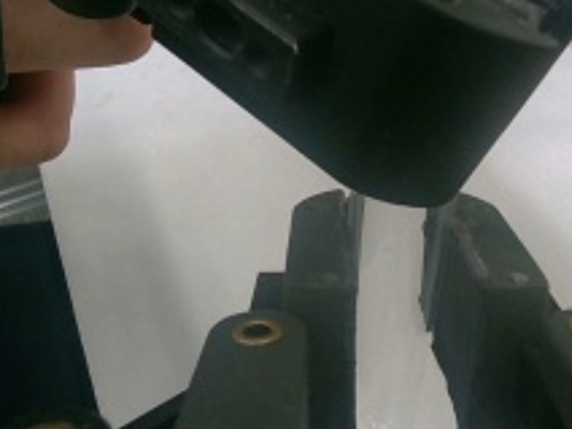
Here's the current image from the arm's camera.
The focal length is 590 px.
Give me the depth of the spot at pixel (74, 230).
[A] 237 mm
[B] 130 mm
A
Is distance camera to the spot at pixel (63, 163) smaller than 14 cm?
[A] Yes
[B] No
B
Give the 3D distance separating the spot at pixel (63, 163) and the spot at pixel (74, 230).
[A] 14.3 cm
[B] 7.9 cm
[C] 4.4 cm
C
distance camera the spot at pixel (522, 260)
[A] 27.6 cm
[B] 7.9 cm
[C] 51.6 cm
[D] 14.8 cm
B
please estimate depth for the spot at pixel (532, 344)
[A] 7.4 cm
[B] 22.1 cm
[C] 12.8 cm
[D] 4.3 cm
A
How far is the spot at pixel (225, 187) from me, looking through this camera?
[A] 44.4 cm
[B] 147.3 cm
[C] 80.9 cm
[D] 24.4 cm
D
